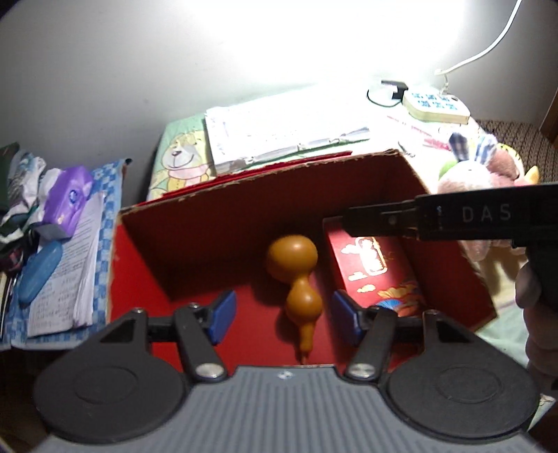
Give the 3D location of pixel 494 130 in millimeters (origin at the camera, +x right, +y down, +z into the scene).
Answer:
(893, -438, 785)

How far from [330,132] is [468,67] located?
24.36 inches

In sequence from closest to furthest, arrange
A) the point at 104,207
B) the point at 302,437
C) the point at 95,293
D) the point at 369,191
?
1. the point at 302,437
2. the point at 369,191
3. the point at 95,293
4. the point at 104,207

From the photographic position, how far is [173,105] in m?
0.54

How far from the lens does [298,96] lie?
60.5 cm

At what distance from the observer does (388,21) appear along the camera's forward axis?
17.61 inches

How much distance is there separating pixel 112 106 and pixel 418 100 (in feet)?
2.59

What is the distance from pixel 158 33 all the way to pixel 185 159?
305mm

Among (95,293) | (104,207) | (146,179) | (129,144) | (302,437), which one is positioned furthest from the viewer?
(146,179)

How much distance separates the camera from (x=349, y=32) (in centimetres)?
47.4

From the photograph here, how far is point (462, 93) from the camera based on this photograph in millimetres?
661

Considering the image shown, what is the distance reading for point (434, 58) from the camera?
54.7cm

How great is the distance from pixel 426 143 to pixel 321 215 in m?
0.38

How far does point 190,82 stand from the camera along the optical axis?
1.645 feet

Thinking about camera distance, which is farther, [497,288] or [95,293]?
[95,293]

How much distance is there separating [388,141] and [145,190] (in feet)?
2.30

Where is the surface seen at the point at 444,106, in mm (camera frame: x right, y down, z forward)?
(430, -343, 552)

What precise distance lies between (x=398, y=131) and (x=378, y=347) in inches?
23.25

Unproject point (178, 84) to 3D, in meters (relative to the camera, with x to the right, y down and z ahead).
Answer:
(-0.255, -0.346, 0.497)

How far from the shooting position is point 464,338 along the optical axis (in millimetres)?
68

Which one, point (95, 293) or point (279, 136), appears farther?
point (279, 136)

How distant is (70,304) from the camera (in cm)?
35.0
